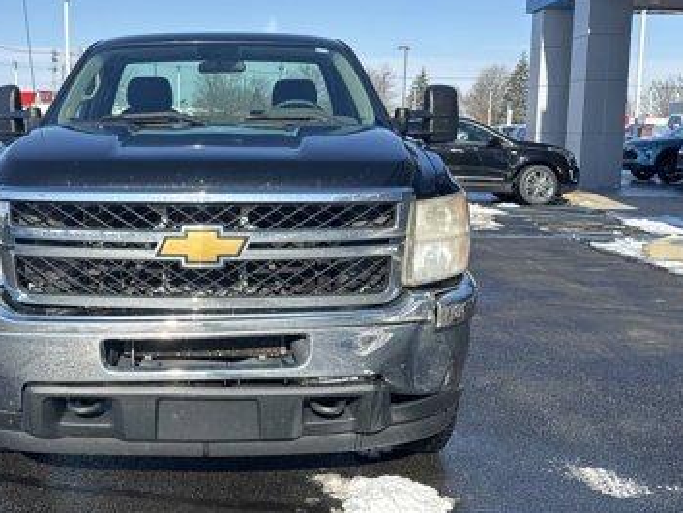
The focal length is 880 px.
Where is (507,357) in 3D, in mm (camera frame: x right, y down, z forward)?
(1045, 639, 5791)

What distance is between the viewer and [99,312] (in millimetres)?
2902

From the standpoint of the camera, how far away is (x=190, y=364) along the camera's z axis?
113 inches

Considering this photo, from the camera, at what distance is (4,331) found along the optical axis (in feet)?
9.26

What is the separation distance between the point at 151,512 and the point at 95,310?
0.91m

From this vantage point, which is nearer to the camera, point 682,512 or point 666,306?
point 682,512

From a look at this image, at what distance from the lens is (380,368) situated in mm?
2965

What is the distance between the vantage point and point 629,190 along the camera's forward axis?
21327mm

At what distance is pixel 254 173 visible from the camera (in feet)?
9.77

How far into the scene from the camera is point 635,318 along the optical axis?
23.6ft

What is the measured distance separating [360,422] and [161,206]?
99cm

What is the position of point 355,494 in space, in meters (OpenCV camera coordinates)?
(0.05, 0.94, 3.54)

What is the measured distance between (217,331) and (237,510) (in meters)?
0.90

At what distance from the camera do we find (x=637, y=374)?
18.1ft

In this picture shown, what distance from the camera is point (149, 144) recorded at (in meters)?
3.34

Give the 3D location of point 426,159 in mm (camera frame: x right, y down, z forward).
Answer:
(338, -392, 3614)

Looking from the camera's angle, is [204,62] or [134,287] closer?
[134,287]

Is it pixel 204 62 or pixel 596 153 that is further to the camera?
pixel 596 153

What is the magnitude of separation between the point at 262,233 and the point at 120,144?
82cm

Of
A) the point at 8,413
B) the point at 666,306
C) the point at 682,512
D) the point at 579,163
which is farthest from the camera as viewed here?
the point at 579,163

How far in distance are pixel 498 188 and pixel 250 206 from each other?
48.1ft

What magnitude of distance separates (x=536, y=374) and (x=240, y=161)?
9.85 ft

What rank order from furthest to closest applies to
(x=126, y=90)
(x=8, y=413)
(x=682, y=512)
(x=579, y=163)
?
(x=579, y=163) → (x=126, y=90) → (x=682, y=512) → (x=8, y=413)
